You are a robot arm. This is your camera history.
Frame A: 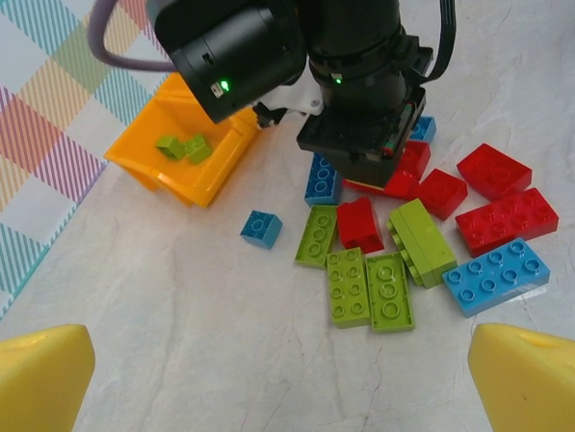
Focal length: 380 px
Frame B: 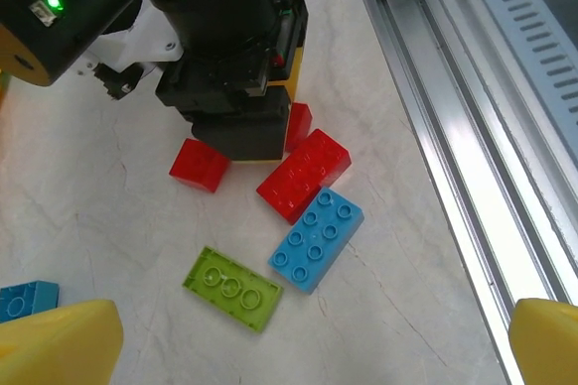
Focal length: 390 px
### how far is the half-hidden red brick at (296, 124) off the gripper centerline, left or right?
Close to 1.2 centimetres left.

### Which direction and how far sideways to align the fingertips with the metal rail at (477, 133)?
11.7 centimetres right.

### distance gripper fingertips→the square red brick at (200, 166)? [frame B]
My estimate: 21.3 centimetres.

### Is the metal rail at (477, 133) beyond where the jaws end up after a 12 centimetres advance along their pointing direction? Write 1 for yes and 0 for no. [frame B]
1

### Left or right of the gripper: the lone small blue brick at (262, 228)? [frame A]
For the lone small blue brick at (262, 228), it's left.

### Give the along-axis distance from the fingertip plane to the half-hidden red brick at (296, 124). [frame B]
20.0 centimetres along the approach axis.

